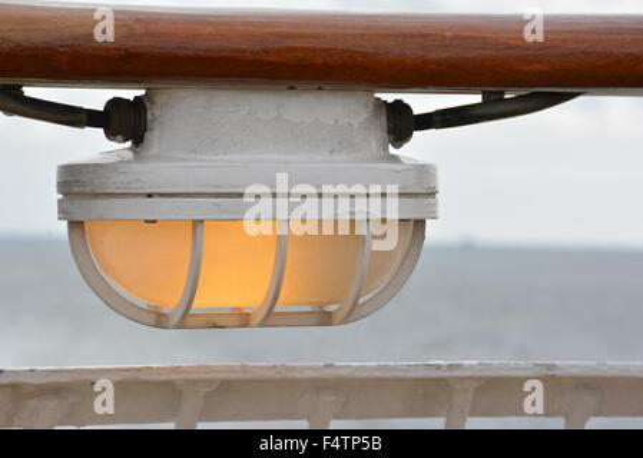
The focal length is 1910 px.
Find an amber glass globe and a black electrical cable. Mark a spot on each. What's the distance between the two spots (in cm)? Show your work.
Amber glass globe: pixel (231, 264), depth ~ 111.6 cm
Black electrical cable: pixel (491, 110), depth ~ 112.1 cm
Gap across the image ~ 17.7 cm
Depth gap = 112.1 - 111.6 = 0.5 cm
Straight-line distance = sqrt(gap across the image**2 + depth gap**2) = sqrt(17.7**2 + 0.5**2) = 17.7 cm
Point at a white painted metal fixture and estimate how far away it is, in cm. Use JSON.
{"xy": [215, 203], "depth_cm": 105.1}
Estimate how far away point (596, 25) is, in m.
1.045
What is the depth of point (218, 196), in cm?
105.1
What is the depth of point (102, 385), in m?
1.439
